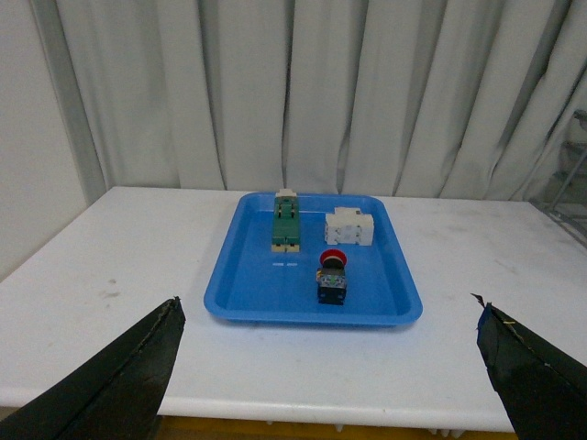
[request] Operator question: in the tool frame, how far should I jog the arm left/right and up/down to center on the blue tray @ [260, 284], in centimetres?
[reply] left: 5.4 cm / down: 25.5 cm
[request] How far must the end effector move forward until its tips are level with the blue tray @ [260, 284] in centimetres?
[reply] 32.0 cm
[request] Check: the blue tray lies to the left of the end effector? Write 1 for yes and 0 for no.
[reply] 1
